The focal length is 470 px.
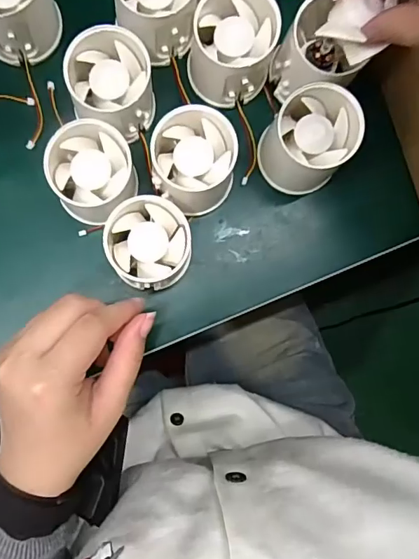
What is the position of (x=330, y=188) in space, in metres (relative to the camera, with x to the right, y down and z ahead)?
(0.085, -0.064, 0.353)

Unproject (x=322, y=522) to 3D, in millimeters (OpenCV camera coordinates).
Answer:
(56, 121, 231)

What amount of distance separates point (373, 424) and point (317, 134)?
2.308ft

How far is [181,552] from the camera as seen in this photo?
0.23 metres

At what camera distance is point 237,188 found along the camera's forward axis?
0.34 meters

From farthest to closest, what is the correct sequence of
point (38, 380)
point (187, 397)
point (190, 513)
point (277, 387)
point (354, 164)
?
point (277, 387) > point (187, 397) > point (354, 164) > point (190, 513) > point (38, 380)

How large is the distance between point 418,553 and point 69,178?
0.27 m

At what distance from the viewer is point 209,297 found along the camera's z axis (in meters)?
0.34

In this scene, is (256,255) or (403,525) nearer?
(403,525)

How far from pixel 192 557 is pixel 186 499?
0.04m

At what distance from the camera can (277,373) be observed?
515 millimetres

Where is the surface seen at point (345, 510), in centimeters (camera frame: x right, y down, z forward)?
(6.7, 11.6, 23.5)

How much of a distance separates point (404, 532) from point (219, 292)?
17.9 cm

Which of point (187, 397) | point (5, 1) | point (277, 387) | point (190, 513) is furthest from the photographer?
point (277, 387)

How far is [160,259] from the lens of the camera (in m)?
0.29

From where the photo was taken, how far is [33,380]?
20.9 cm

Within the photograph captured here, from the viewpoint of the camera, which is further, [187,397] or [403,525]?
[187,397]

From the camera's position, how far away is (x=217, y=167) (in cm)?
30.0

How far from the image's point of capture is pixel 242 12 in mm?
309

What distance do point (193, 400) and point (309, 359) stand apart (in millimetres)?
149

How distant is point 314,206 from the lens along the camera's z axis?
1.149 ft

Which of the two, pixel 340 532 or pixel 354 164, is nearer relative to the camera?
pixel 340 532

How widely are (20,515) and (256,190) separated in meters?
0.26
